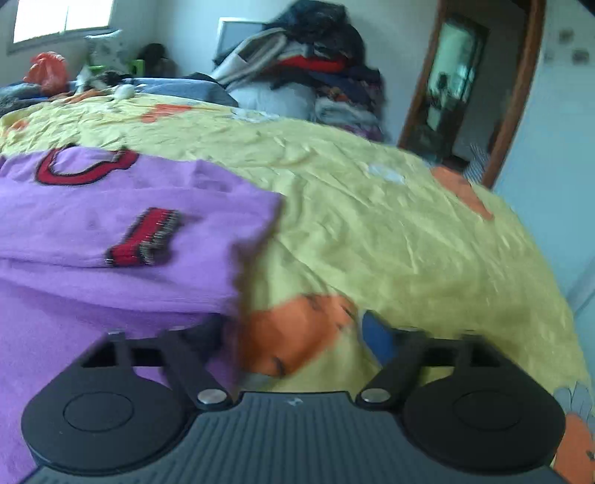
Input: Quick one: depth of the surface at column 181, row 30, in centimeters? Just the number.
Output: 196.5
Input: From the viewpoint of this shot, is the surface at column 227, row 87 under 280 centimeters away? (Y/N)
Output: Y.
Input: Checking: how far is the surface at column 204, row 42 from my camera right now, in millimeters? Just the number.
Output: 2017
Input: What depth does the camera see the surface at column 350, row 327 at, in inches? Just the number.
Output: 6.4
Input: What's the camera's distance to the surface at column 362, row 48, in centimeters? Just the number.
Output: 163.2
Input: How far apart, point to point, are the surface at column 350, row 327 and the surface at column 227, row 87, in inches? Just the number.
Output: 80.2
